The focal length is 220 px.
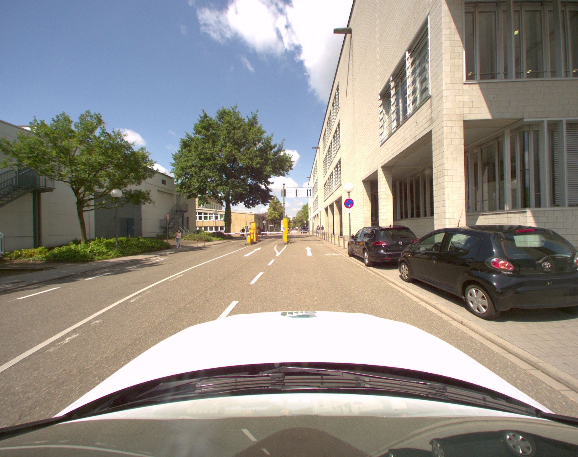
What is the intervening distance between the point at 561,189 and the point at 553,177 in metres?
0.49

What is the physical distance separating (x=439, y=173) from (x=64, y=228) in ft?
78.7

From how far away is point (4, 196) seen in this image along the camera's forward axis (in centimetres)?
1361

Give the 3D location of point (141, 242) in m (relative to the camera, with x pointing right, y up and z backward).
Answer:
(-10.33, -0.98, -15.95)

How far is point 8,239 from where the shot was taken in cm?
1377

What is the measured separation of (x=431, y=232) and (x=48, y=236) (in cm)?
2277

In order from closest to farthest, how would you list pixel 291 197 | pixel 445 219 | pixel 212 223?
pixel 445 219 < pixel 291 197 < pixel 212 223

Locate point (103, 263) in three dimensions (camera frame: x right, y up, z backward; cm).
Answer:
(-881, -163, -1092)

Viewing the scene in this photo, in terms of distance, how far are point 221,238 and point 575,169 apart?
30.1 meters

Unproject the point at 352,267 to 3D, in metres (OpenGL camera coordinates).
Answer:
(2.37, -1.43, -8.13)

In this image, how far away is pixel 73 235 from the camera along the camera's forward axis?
58.3ft

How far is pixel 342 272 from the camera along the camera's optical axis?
7326 mm

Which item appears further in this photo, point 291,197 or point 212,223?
point 212,223

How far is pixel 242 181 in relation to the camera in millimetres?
35223

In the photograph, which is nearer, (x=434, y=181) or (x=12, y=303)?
(x=12, y=303)

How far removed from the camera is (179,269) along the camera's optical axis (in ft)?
29.0

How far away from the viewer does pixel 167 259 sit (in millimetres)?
11962

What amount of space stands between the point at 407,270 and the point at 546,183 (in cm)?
606

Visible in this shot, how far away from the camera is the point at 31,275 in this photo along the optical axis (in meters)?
8.37

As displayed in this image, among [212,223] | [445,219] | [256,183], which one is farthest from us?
[212,223]

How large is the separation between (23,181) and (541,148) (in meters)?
26.2

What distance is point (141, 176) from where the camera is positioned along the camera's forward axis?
14.7 metres

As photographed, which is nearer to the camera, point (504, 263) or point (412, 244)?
point (504, 263)
